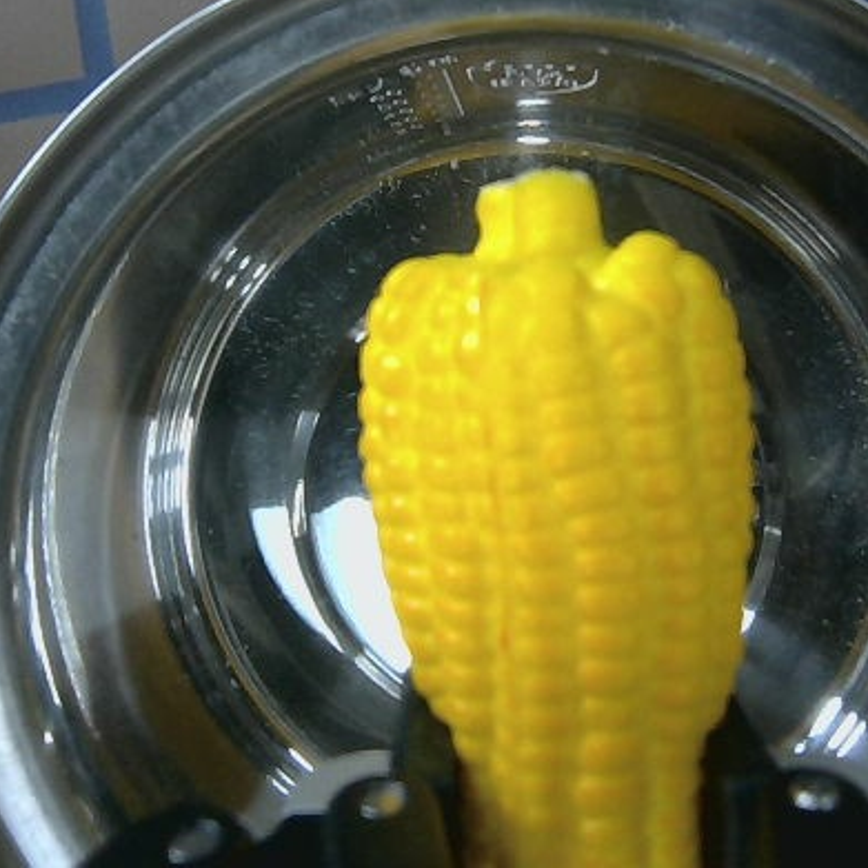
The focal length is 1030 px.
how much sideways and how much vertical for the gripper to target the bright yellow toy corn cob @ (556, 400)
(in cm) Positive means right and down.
[-0.4, -5.6]
